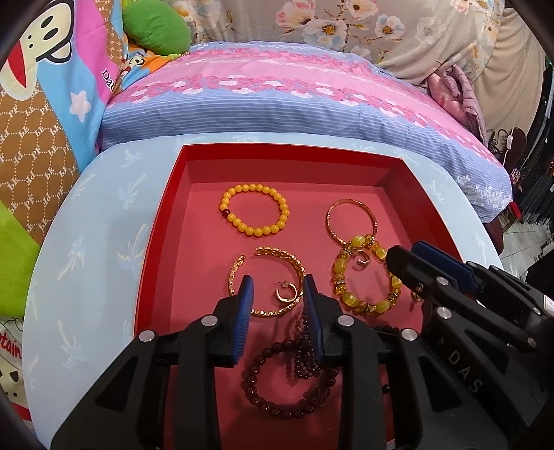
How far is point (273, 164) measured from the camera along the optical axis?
20.7 cm

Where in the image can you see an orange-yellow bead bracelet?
(254, 215)

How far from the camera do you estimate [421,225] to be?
0.184 metres

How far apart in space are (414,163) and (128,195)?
16.98 inches

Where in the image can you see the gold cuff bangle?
(298,268)

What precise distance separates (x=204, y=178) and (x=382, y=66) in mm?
1186

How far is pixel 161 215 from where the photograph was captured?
0.133 m

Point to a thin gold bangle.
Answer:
(351, 219)

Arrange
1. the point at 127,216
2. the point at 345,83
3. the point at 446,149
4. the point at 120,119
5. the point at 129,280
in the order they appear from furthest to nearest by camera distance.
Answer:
1. the point at 345,83
2. the point at 446,149
3. the point at 120,119
4. the point at 127,216
5. the point at 129,280

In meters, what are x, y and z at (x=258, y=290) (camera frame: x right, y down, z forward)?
(-0.014, 0.050, 0.156)

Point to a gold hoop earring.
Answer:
(287, 294)

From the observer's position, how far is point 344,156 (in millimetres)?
206

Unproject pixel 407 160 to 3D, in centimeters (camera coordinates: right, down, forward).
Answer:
(22.4, -11.0, 30.5)

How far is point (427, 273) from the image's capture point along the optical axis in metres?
0.093

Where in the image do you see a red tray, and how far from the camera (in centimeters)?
(159,225), 13.1 centimeters

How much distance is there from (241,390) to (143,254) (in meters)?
0.137

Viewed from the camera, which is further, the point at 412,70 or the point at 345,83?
the point at 412,70

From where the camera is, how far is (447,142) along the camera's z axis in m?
0.356

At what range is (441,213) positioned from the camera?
237 mm

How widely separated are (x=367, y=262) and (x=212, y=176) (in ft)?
0.565

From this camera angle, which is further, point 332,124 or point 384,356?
point 332,124

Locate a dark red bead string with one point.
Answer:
(256, 368)

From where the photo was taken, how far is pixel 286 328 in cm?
14.0
